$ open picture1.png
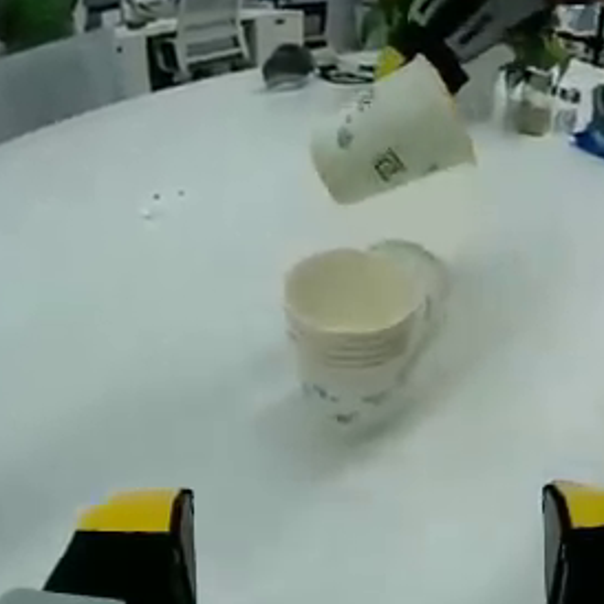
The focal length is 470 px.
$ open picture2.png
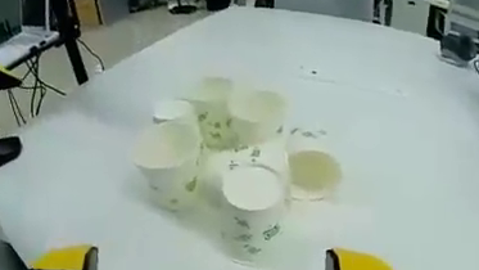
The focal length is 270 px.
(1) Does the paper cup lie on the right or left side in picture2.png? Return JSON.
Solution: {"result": "left"}
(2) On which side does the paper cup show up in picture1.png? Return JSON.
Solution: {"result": "right"}
